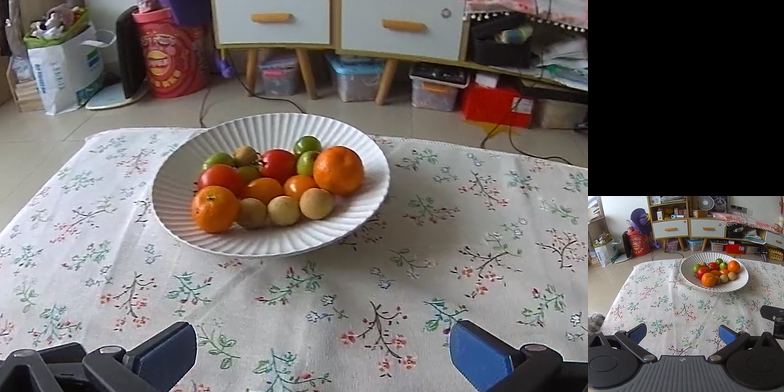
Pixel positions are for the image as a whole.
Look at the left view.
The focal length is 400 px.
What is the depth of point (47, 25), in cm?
108.9
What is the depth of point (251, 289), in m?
0.30
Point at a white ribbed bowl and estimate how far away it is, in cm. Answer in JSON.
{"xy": [273, 243], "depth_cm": 29.1}
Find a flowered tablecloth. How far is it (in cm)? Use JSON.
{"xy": [513, 254], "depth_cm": 31.9}
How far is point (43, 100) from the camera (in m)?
1.30
